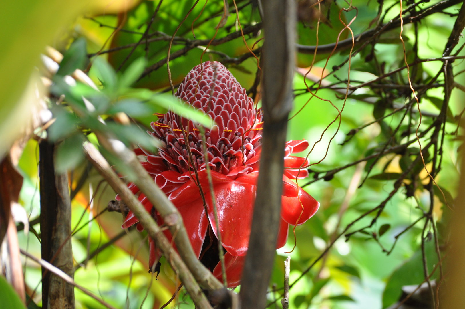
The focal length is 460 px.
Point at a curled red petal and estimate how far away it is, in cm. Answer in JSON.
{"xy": [233, 215], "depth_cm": 33.9}
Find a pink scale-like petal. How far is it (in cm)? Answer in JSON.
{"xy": [298, 206], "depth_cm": 35.6}
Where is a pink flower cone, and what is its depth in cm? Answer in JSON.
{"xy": [224, 170], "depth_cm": 36.8}
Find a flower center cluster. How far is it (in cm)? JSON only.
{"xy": [226, 129], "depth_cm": 37.1}
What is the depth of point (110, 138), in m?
0.24
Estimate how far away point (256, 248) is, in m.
0.22
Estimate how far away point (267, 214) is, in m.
0.22
